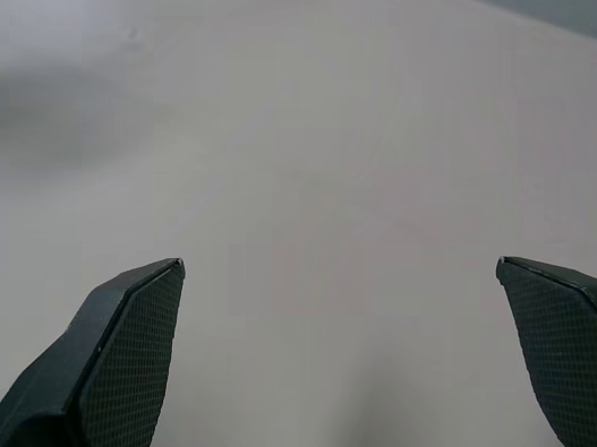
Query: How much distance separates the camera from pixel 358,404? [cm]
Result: roughly 15.1cm
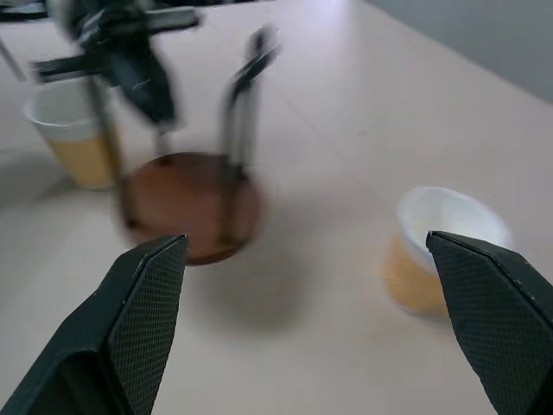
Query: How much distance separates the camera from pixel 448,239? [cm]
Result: roughly 9.3cm
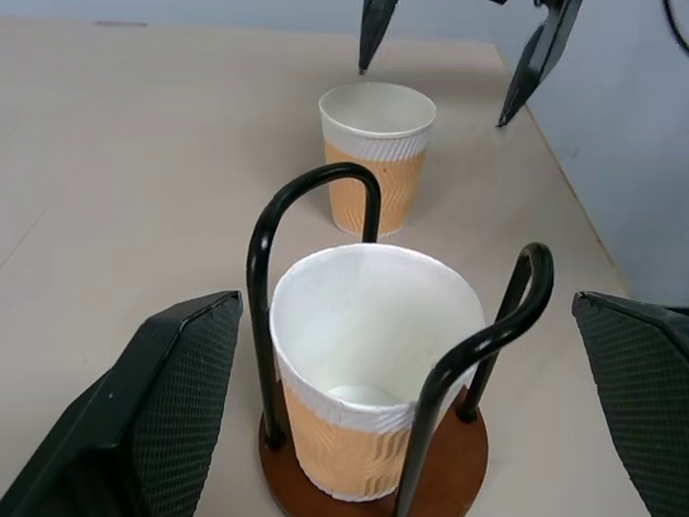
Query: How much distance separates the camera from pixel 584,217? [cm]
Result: roughly 36.4cm
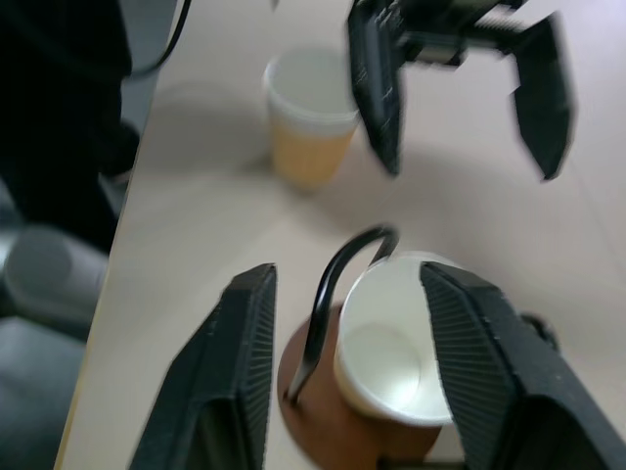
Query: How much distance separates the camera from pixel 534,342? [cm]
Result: roughly 6.4cm
